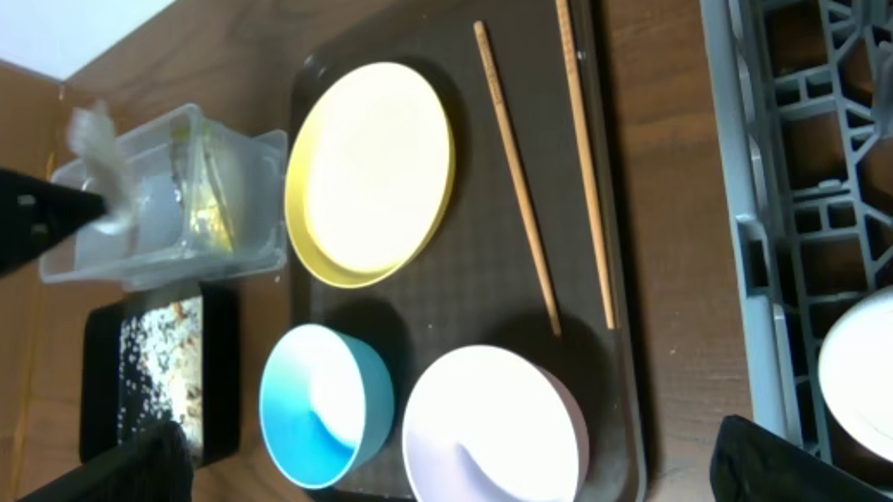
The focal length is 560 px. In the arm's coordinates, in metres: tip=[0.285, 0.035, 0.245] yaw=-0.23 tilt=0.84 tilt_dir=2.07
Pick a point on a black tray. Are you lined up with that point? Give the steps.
Black tray: pixel (458, 301)
Going straight down, the gripper lands at: (729, 393)
Error right in the picture: about -0.173 m
Error up in the picture: about 0.058 m
Picture right, in the arm's axes = (cos(yaw), sin(yaw)) = (cos(-0.23), sin(-0.23)) = (0.974, -0.228)
Picture up, in the arm's axes = (-sin(yaw), cos(yaw)) = (0.228, 0.974)
Move = error right * picture right + error up * picture up = -0.173 * (0.974, -0.228) + 0.058 * (0.228, 0.974) = (-0.155, 0.096) m
Target = tip + move = (0.285, 0.035) + (-0.155, 0.096) = (0.130, 0.131) m
Length of the move = sqrt((-0.155)^2 + 0.096^2) = 0.182 m
Lined up (within 0.02 m)? 0.182 >= 0.02, so no
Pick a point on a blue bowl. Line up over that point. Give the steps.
Blue bowl: pixel (329, 397)
Going straight down, the gripper lands at: (729, 393)
Error right in the picture: about -0.305 m
Error up in the picture: about -0.017 m
Picture right, in the arm's axes = (cos(yaw), sin(yaw)) = (cos(-0.23), sin(-0.23)) = (0.974, -0.228)
Picture up, in the arm's axes = (-sin(yaw), cos(yaw)) = (0.228, 0.974)
Move = error right * picture right + error up * picture up = -0.305 * (0.974, -0.228) + (-0.017) * (0.228, 0.974) = (-0.301, 0.053) m
Target = tip + move = (0.285, 0.035) + (-0.301, 0.053) = (-0.016, 0.088) m
Length of the move = sqrt((-0.301)^2 + 0.053^2) = 0.306 m
Lined up before moving (within 0.02 m)? 0.306 >= 0.02, so no
